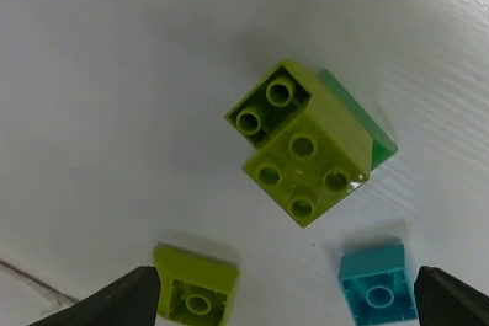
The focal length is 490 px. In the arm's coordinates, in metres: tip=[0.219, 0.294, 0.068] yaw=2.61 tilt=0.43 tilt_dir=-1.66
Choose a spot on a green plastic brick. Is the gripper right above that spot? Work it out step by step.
Green plastic brick: at (196, 284)
Spot straight below the gripper: (300, 232)
Error right in the picture: about -0.060 m
Error up in the picture: about -0.058 m
Picture right, in the arm's axes = (cos(yaw), sin(yaw)) = (cos(2.61), sin(2.61)) = (-0.862, 0.507)
Picture up, in the arm's axes = (-sin(yaw), cos(yaw)) = (-0.507, -0.862)
Move = error right * picture right + error up * picture up = -0.060 * (-0.862, 0.507) + (-0.058) * (-0.507, -0.862) = (0.081, 0.020) m
New position = tip + move = (0.219, 0.294) + (0.081, 0.020) = (0.300, 0.314) m
Length of the move = sqrt(0.081^2 + 0.020^2) = 0.083 m
Lined up (within 0.02 m)? 0.083 >= 0.02, so no
